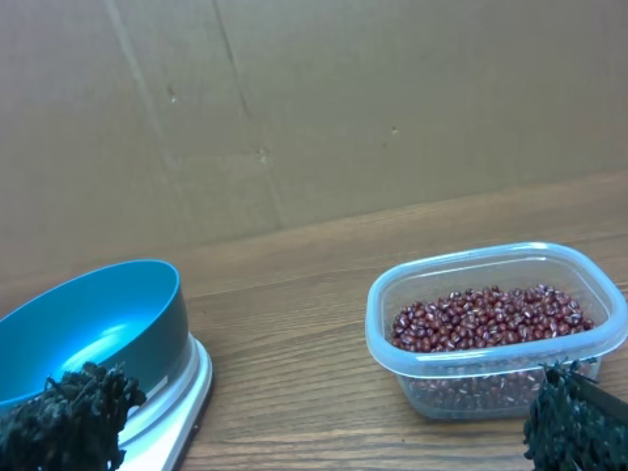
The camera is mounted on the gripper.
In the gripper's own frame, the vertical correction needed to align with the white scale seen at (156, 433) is 18.9 centimetres down.
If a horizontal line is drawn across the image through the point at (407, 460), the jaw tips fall above it.
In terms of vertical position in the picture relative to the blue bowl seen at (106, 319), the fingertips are further down.
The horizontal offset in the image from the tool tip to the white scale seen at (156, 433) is 13.1 centimetres left.
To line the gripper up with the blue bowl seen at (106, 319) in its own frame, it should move 21.8 centimetres left and 17.0 centimetres down.
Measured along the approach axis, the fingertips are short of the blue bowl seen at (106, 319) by 25.7 centimetres.
